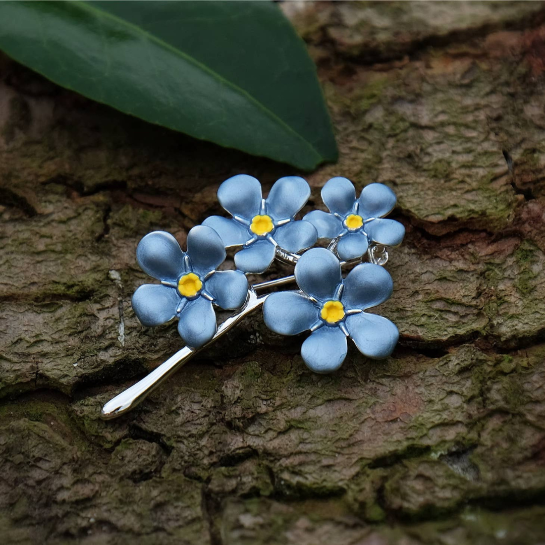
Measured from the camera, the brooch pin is 0.136 meters away.
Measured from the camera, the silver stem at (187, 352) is 0.129 meters away.
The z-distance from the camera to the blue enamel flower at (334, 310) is 0.133 meters.
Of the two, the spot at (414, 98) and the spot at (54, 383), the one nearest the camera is the spot at (54, 383).
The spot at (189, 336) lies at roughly 0.128 meters from the camera.
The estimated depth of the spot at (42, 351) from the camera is 0.131 meters.
